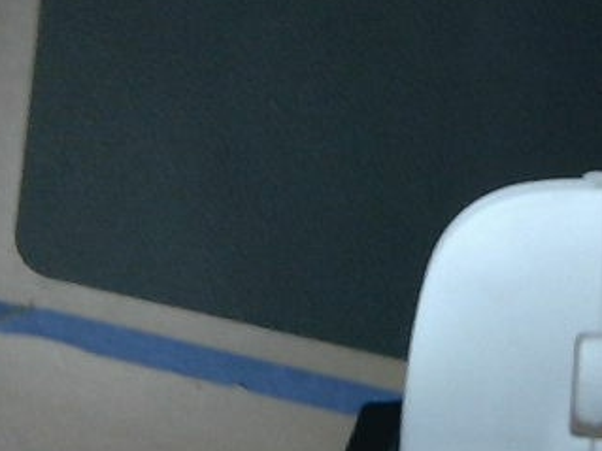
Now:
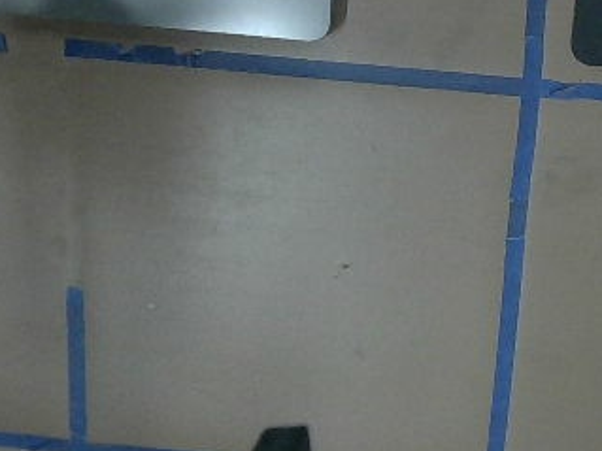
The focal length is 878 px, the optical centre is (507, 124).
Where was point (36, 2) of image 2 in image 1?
out of view
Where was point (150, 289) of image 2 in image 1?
out of view
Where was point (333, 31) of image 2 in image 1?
out of view
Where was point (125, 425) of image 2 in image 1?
out of view
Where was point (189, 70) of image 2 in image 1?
out of view
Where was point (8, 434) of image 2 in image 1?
out of view
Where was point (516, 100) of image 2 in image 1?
out of view
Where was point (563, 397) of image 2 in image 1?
out of view
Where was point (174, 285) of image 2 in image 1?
out of view
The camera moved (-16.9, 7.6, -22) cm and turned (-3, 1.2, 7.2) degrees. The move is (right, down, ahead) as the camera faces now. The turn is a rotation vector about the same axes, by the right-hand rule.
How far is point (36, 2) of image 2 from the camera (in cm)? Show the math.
Match in image 1: out of view, so can't triangulate
Depth ~ 45.8 cm
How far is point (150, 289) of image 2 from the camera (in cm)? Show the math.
Match in image 1: out of view, so can't triangulate
Depth ~ 49.9 cm
